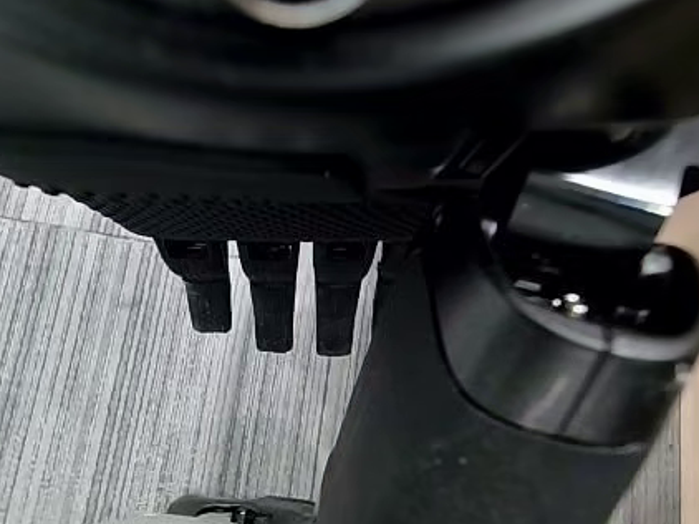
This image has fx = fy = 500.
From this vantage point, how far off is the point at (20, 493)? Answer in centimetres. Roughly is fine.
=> about 44 centimetres
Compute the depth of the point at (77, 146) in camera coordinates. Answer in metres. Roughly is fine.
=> about 0.05 metres
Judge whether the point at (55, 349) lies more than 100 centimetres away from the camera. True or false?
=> false
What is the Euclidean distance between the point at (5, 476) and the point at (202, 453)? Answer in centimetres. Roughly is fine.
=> about 19 centimetres
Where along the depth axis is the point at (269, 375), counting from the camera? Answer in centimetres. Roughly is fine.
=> about 51 centimetres
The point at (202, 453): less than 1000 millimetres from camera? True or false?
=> true
